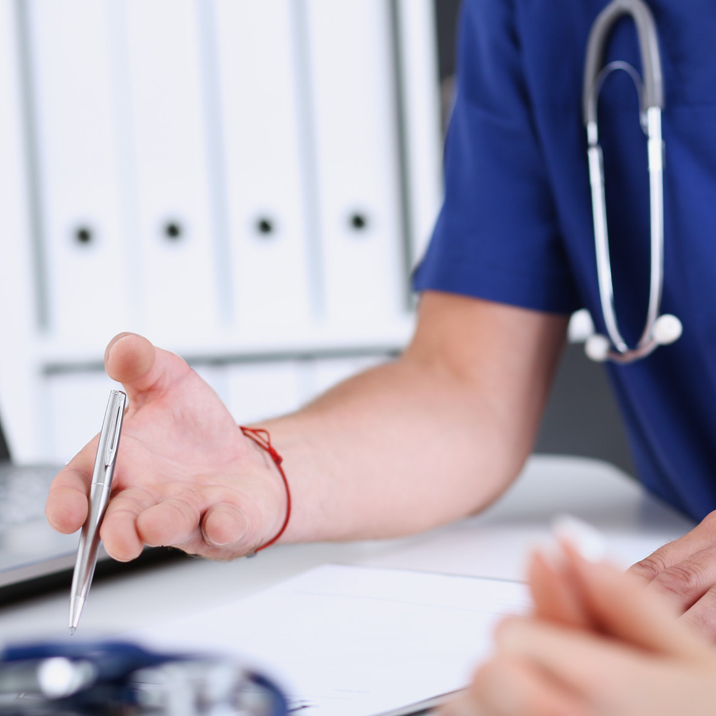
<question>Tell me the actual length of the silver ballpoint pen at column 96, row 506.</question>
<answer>13.3 cm.</answer>
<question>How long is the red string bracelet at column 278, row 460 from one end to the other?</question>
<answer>7.2 cm.</answer>
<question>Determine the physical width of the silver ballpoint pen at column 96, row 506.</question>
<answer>0.9 cm.</answer>
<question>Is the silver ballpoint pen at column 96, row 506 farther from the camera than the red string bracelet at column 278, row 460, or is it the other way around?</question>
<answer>The red string bracelet.</answer>
